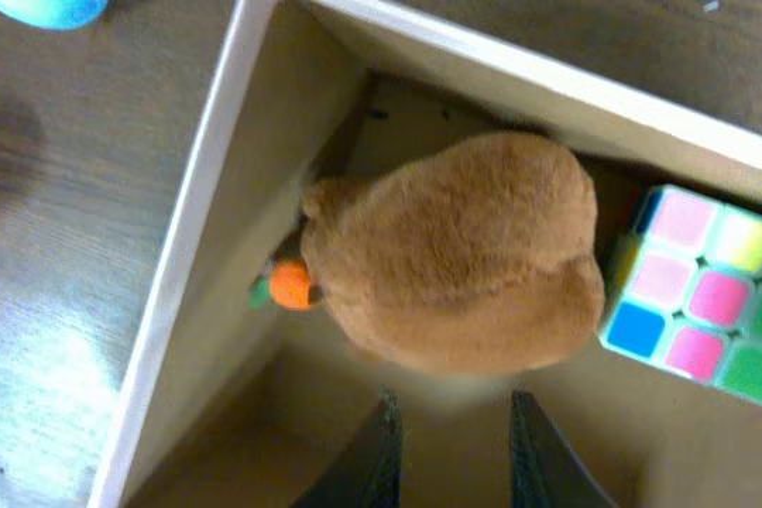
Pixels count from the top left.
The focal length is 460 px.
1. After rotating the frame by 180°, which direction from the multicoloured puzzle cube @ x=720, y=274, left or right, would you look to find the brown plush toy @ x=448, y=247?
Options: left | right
right
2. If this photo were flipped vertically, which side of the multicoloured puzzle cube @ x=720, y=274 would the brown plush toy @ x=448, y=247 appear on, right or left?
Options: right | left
left
